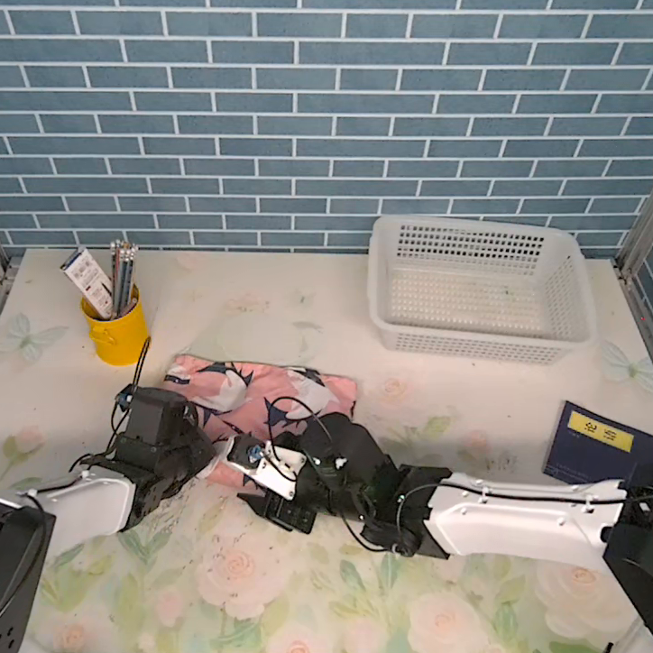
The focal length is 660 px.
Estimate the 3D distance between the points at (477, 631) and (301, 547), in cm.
24.3
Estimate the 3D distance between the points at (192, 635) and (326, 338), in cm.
50.0
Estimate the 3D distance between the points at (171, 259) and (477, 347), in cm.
57.2
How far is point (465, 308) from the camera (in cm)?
116.2
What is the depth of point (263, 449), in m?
0.72
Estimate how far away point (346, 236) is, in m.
1.23
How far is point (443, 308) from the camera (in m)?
1.16
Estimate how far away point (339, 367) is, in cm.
106.4
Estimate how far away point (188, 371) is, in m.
1.04
